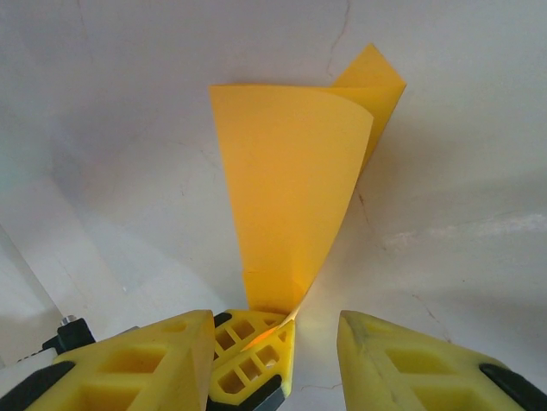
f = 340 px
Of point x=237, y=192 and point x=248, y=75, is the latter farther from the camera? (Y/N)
N
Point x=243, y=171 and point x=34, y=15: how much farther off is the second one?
5.0 centimeters
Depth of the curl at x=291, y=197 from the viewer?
15.9 centimeters
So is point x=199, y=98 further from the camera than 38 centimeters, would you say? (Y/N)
N
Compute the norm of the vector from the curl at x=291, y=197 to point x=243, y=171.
2.9 centimeters
